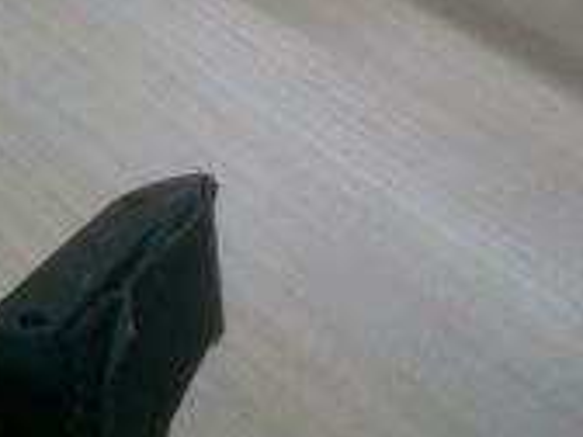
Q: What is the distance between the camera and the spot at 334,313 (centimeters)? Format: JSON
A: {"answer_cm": 13.9}
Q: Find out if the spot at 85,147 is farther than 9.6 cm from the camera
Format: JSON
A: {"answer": true}
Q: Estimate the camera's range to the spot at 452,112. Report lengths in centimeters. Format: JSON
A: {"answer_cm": 14.9}
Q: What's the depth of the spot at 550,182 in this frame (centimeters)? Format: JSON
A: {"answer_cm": 13.9}
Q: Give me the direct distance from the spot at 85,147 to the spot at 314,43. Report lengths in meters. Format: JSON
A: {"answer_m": 0.051}
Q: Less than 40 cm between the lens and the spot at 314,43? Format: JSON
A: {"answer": true}
